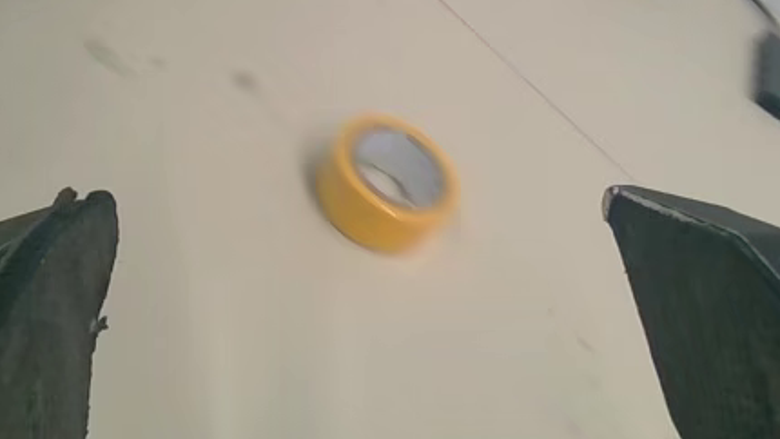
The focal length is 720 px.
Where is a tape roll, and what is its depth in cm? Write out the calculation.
Pixel: (385, 184)
Opposite edges: (331, 149), (441, 223)
Size in pixels = √((441 - 331)² + (223 - 149)²) = 133 px
Physical size ≈ 4.2 cm
Distance = focal length × physical size / size in pixels = 720 × 4.2 / 133 = 22.7 cm
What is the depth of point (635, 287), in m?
0.094
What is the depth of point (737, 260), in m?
0.071
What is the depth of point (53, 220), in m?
0.083
